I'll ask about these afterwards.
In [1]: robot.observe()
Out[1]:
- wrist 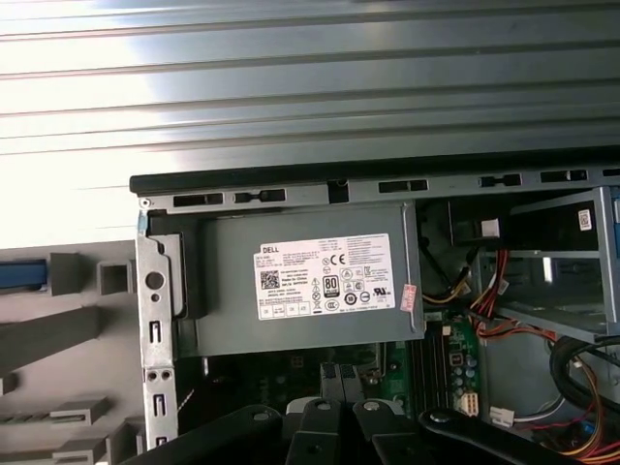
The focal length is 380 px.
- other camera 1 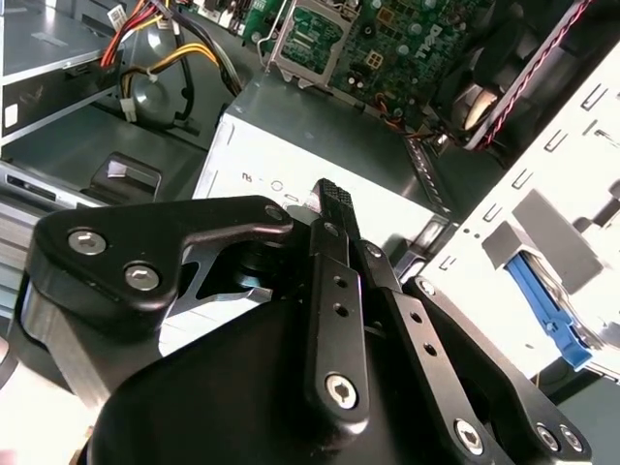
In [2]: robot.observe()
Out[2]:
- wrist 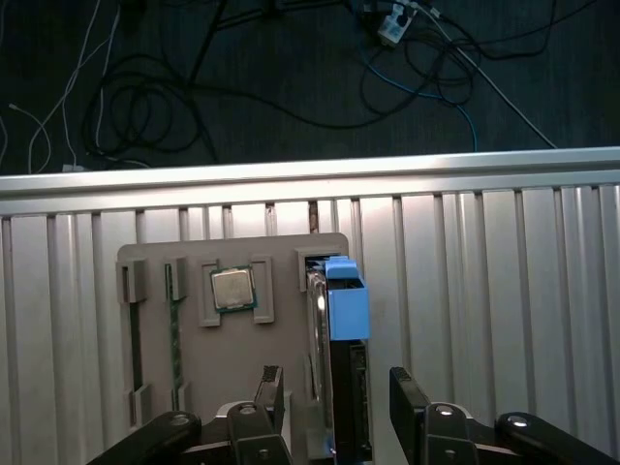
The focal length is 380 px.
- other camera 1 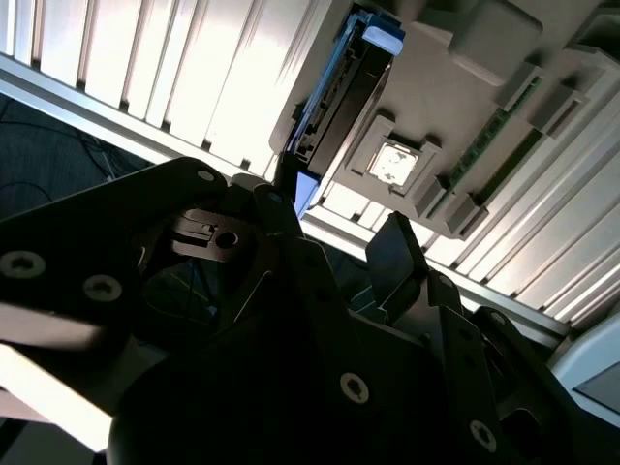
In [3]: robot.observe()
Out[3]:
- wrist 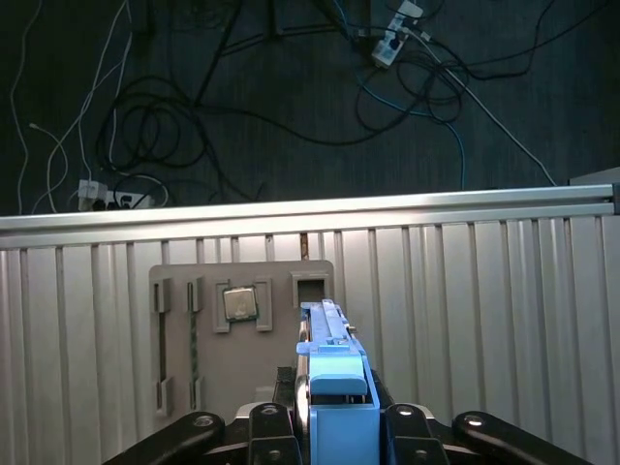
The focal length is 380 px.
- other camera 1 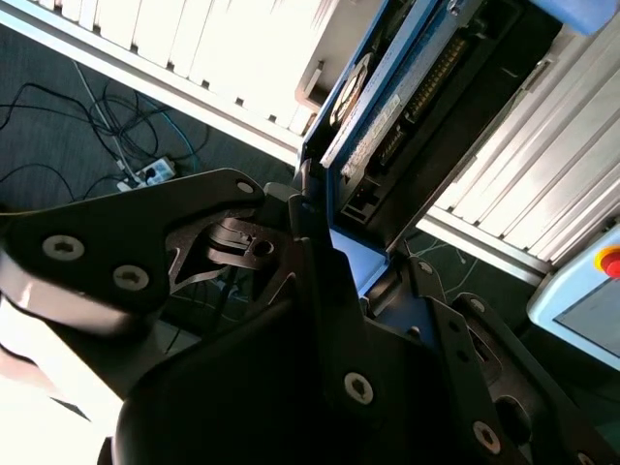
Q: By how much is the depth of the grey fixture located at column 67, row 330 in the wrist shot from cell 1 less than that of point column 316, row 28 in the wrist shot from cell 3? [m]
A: 0.976 m
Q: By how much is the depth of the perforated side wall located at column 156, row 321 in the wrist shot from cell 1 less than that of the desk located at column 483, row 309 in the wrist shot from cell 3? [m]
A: 0.252 m
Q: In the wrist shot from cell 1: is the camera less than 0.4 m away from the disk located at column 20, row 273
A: yes
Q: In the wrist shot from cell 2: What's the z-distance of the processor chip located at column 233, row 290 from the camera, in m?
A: about 0.332 m
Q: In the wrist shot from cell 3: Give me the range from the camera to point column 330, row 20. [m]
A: about 1.294 m
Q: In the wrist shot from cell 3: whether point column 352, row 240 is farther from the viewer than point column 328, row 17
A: no
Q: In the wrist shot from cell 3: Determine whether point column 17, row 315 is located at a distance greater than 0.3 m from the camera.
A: yes
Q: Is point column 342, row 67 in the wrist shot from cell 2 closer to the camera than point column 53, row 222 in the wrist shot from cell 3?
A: no
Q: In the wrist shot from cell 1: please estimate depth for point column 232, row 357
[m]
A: about 0.348 m
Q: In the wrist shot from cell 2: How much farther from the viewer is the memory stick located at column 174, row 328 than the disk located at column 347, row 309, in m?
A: about 0.131 m
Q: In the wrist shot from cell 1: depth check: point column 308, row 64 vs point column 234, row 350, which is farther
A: point column 308, row 64
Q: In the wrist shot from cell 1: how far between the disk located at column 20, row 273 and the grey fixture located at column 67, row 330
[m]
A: about 0.058 m
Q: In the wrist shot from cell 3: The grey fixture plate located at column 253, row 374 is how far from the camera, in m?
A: about 0.429 m
